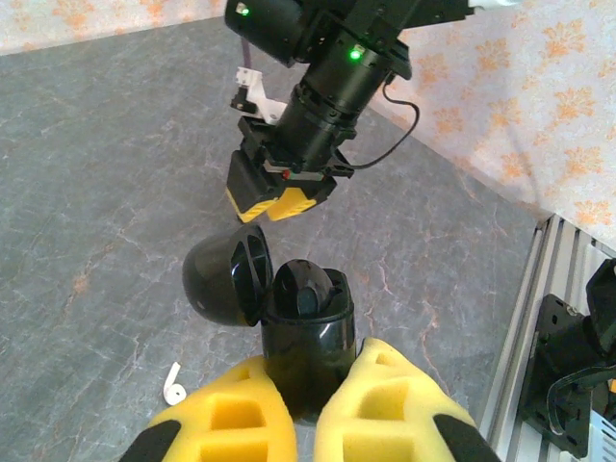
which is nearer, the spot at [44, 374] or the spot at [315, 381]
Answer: It looks like the spot at [315, 381] is nearer.
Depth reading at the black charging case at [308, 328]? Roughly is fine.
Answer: It's 3 inches away.
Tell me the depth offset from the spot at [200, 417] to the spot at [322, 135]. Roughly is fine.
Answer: The spot at [322, 135] is 10 inches farther back.
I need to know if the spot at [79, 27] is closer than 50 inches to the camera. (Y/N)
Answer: Y
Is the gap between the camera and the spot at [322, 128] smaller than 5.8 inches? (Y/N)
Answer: N
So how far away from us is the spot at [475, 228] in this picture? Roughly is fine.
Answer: Around 22 inches.
